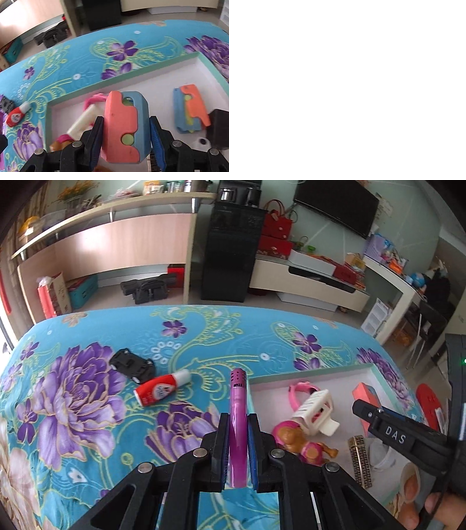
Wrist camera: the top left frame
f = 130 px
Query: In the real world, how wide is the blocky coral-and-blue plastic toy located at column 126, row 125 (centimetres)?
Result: 4.0 centimeters
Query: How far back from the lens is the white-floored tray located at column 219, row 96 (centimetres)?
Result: 18.2 centimeters
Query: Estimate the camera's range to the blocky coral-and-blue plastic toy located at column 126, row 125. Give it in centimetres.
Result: 10.3 centimeters
